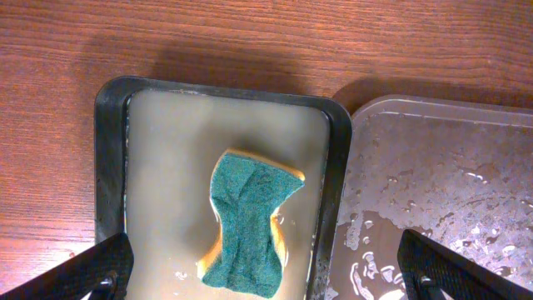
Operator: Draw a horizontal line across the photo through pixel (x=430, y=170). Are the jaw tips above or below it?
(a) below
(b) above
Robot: a
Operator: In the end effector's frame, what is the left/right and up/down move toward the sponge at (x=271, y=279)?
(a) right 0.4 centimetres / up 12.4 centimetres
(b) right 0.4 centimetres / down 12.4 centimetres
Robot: b
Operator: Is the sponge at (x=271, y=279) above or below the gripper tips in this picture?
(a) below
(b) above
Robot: a
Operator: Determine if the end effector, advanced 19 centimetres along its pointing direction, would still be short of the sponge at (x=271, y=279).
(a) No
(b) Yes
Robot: a
